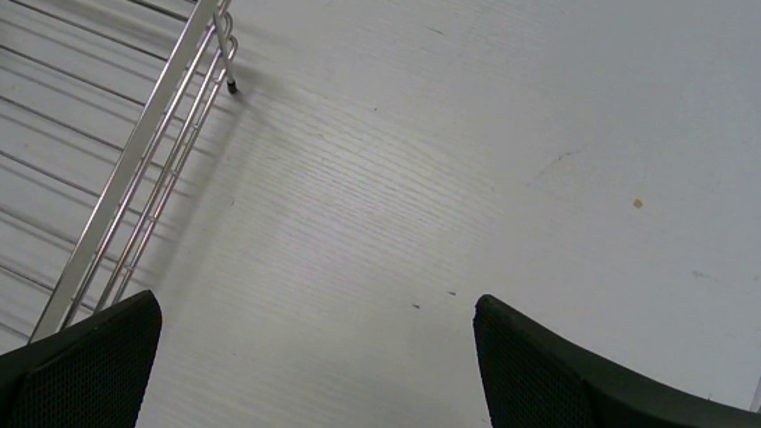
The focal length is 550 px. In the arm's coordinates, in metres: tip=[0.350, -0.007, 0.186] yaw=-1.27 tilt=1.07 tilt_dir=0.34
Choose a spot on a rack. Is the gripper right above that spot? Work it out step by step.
Rack: at (62, 71)
Where the gripper would land: (347, 328)
Error right in the picture ≈ -0.181 m
Error up in the picture ≈ 0.158 m
Picture right, in the arm's axes = (cos(yaw), sin(yaw)) = (cos(-1.27), sin(-1.27)) = (0.296, -0.955)
Picture up, in the arm's axes = (-sin(yaw), cos(yaw)) = (0.955, 0.296)
Move = error right × picture right + error up × picture up = -0.181 × (0.296, -0.955) + 0.158 × (0.955, 0.296) = (0.097, 0.220) m
Goal = tip + move = (0.350, -0.007) + (0.097, 0.220) = (0.447, 0.213) m
Length of the move = √(0.097² + 0.220²) = 0.240 m
Lined up (within 0.02 m)? 0.240 ≥ 0.02, so no
